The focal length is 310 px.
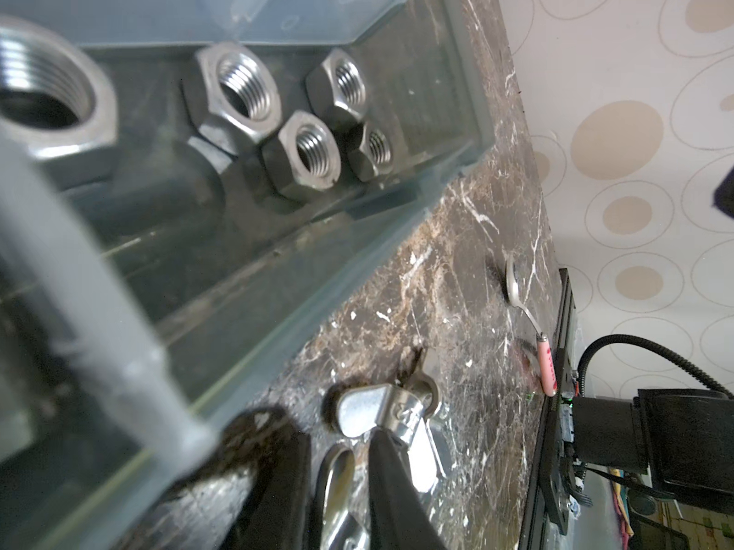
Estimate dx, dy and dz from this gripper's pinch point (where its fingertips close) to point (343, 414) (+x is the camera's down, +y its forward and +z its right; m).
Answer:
(-0.005, 0.014, 0.001)

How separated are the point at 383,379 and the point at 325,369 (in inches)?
1.41

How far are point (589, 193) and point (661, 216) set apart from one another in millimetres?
97

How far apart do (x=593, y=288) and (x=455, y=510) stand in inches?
22.17

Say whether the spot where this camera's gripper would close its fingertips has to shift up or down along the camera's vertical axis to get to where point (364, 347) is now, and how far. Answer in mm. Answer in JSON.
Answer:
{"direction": "up", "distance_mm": 22}

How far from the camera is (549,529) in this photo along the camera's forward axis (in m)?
0.30

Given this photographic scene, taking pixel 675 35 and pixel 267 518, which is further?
pixel 675 35

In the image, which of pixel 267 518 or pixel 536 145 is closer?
pixel 267 518

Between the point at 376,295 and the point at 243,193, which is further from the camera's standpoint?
the point at 376,295

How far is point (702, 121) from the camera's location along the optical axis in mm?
453

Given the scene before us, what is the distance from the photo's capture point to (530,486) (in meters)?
0.28

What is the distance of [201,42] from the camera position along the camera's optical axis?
0.266 ft

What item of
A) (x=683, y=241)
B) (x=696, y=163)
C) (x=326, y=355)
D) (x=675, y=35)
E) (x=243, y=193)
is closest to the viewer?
(x=243, y=193)

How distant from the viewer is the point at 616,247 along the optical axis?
556 millimetres

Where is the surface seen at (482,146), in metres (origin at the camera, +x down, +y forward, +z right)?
(-0.050, 0.134, 0.048)

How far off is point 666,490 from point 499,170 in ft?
0.99

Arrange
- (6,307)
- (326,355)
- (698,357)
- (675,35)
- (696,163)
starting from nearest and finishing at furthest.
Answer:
1. (6,307)
2. (326,355)
3. (675,35)
4. (696,163)
5. (698,357)

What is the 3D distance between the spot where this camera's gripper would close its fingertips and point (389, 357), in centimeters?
5.5

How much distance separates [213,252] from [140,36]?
49mm

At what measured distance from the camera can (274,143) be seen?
92 millimetres

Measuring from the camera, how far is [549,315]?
0.43 metres

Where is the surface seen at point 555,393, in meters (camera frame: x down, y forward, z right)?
(0.125, 0.367, 0.209)

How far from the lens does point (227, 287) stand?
8.3 cm

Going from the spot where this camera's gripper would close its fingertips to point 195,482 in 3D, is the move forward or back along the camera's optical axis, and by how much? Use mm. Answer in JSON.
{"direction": "back", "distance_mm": 21}

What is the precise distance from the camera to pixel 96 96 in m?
0.05

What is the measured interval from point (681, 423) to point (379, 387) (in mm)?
329

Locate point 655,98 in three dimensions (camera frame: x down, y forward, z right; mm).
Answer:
(-228, 465, 395)
